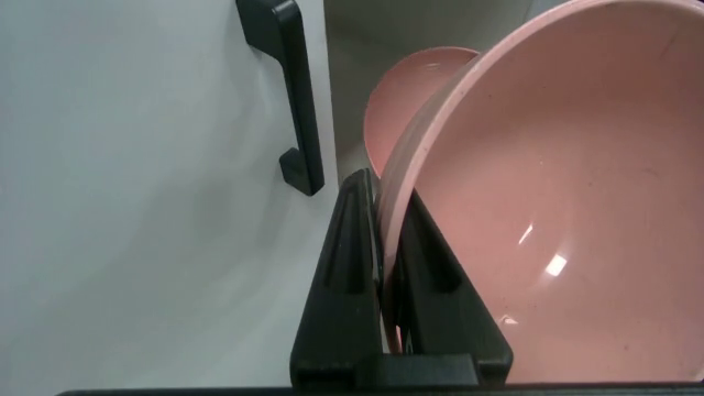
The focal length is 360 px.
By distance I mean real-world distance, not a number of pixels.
Q1. What's the straight distance from the spot at pixel <447, 168> over to the spot at pixel <68, 226>?
A1. 131 mm

Q2. Estimate the camera's range to the spot at pixel <206, 153>.
A2. 144 mm

Q3. Quick one: depth of the spot at pixel <256, 110>?
A3. 154 mm

Q4. Depth of the spot at pixel <488, 261> from the viewer?
A4. 154 mm

Q5. I'd like to know the distance between the spot at pixel <85, 29> and the spot at pixel <119, 218>.
A5. 65 mm

Q6. how far away is the spot at pixel <119, 218> from the camera in this shot
A6. 127 mm

Q7. Which of the spot at pixel <447, 168> or the spot at pixel <85, 29> is the shorter distance from the camera?
A7. the spot at pixel <85, 29>

